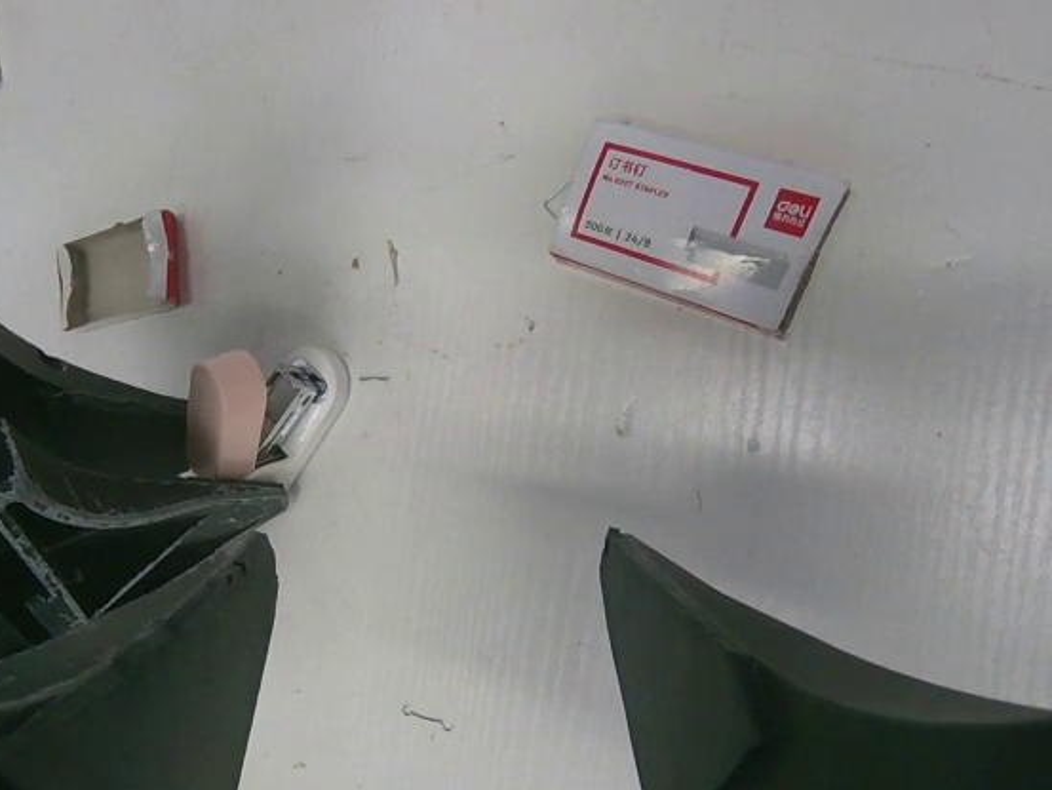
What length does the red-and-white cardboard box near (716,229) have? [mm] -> 67
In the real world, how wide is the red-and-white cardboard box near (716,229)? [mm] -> 38
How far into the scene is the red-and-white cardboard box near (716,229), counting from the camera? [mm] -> 190
